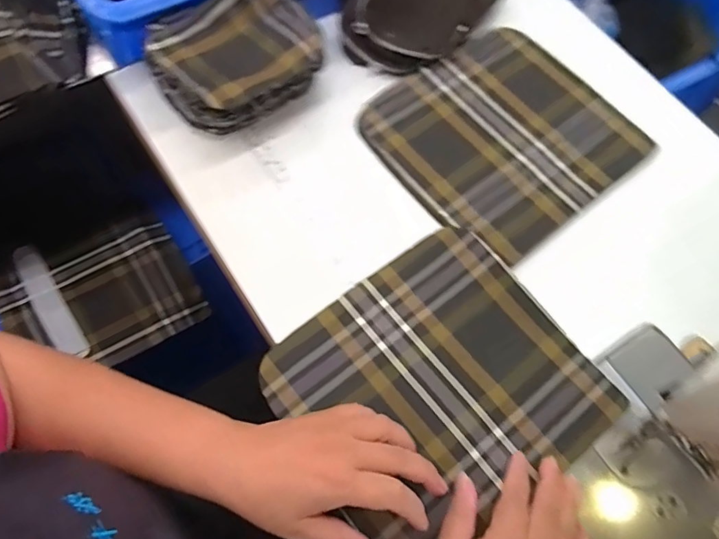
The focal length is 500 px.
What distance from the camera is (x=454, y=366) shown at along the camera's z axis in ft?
1.435

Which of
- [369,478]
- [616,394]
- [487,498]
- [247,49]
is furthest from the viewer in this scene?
[247,49]

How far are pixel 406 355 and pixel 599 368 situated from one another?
0.563ft

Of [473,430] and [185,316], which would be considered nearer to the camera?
[473,430]

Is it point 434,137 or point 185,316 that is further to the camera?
point 185,316

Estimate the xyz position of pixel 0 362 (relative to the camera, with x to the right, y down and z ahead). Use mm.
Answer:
(-262, 69, 351)

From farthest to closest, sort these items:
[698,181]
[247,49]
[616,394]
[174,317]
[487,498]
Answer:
[174,317] → [698,181] → [247,49] → [616,394] → [487,498]

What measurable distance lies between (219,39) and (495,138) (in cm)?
29.7

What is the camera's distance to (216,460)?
0.338 metres

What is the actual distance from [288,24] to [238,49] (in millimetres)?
61

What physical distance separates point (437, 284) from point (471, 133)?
0.178 meters

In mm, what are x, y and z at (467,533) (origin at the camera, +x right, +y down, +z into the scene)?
(76, 188, 355)

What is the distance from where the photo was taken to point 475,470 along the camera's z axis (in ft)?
1.323

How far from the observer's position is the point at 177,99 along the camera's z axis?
50.0cm

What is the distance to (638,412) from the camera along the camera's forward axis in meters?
0.432

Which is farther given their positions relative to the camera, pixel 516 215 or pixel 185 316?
pixel 185 316

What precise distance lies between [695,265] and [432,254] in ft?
0.941

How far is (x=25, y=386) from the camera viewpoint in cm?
34.8

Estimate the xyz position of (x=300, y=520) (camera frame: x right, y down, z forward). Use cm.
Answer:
(-4.1, 17.1, 33.2)

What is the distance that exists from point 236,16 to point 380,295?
0.312m

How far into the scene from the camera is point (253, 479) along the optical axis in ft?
1.094

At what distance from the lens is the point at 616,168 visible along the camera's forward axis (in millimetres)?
540

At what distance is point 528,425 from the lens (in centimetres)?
42.1
